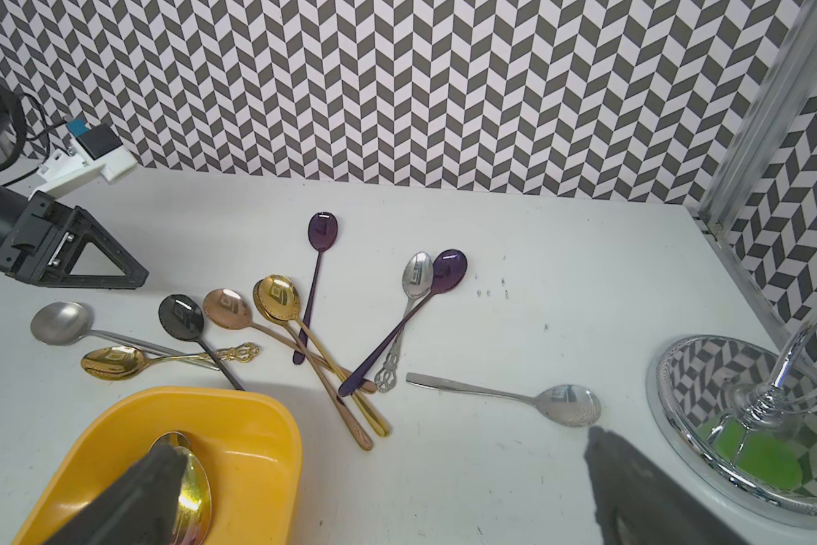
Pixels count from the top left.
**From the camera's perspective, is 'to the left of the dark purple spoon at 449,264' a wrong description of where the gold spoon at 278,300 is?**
no

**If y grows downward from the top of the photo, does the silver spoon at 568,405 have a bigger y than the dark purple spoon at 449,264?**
yes

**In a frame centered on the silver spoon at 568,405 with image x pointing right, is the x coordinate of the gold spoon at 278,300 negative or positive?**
negative

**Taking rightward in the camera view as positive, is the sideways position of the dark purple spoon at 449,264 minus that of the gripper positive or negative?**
positive

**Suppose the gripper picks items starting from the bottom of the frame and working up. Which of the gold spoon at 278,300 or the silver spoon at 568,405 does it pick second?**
the gold spoon

